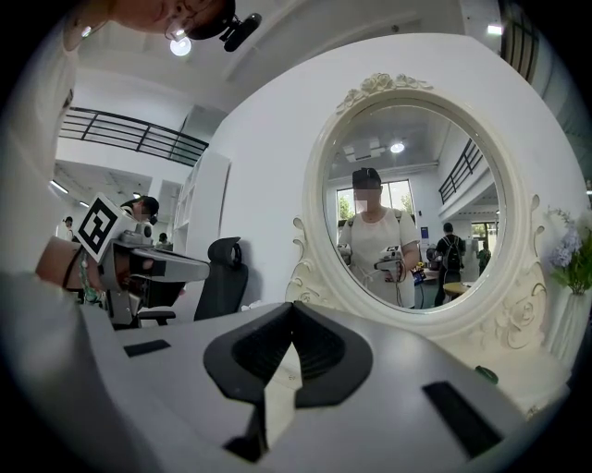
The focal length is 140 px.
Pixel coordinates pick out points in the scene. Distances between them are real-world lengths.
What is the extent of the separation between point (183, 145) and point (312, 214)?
4.33m

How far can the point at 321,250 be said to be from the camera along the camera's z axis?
336 mm

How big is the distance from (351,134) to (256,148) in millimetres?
732

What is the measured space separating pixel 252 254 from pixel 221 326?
2.230ft

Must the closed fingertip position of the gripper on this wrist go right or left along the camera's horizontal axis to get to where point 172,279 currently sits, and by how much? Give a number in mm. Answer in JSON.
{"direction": "left", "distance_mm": 143}

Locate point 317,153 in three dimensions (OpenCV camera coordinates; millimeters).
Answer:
(62, -236, 379)

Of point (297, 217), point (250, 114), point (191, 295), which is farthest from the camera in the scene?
point (250, 114)

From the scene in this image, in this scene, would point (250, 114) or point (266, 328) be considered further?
point (250, 114)

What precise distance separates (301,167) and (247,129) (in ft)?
3.36

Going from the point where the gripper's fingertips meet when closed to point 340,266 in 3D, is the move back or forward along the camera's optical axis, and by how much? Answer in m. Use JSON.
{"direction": "forward", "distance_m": 0.207}

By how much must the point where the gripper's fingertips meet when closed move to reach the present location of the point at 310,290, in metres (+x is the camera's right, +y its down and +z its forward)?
(0.041, 0.094, 0.234)

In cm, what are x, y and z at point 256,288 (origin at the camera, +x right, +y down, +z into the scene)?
(-19.8, 27.3, 64.5)

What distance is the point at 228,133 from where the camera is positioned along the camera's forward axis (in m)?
1.62

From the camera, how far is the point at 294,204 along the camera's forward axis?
54.5 centimetres

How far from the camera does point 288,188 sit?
1.900 feet

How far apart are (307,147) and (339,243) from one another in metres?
0.42

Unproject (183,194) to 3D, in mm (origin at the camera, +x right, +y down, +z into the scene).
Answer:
(-1313, -451, 1325)

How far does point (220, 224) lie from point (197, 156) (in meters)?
3.27

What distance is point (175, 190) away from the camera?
249.2cm

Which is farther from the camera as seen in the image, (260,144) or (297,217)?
(260,144)

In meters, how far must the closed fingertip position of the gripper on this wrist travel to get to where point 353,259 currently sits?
0.26

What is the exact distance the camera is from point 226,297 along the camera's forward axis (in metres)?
0.59

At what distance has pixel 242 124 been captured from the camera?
1.26 m

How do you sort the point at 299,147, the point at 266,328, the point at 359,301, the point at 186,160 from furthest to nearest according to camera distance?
1. the point at 186,160
2. the point at 299,147
3. the point at 359,301
4. the point at 266,328

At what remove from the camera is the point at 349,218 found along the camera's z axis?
13.75 inches

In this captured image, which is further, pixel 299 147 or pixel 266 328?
pixel 299 147

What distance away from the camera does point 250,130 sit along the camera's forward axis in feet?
3.39
